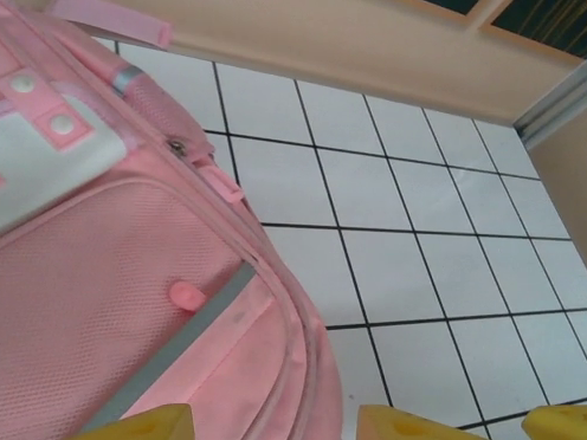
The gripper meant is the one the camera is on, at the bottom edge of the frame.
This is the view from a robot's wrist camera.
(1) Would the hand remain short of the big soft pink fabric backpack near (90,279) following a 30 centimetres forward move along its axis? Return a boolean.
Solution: False
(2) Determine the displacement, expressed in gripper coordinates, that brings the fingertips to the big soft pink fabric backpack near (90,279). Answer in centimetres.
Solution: It's 8.9 centimetres to the left, 3.9 centimetres down and 12.9 centimetres forward.
